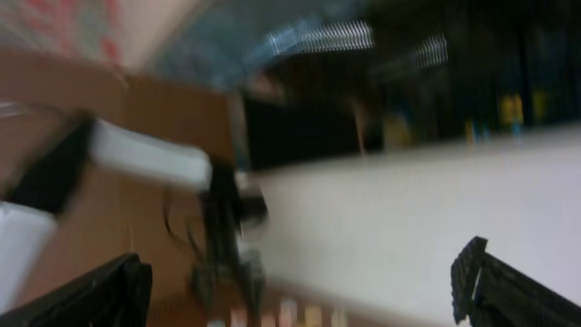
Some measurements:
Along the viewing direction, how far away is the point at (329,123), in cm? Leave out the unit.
122.3

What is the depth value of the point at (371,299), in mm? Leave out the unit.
761

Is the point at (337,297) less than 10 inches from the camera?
no

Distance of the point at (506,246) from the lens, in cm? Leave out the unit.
55.1

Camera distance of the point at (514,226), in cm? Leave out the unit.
54.2

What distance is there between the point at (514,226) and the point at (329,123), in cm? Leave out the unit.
77.9

